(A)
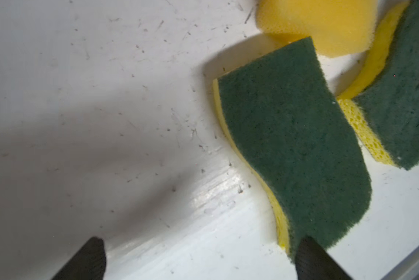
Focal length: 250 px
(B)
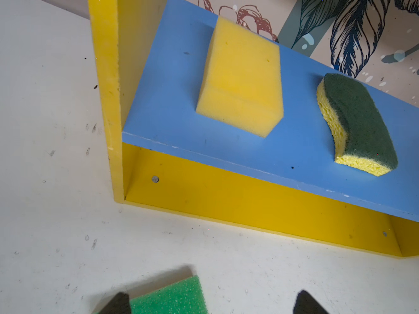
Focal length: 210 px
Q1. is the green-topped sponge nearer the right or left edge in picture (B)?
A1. right

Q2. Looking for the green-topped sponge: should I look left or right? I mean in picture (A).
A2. right

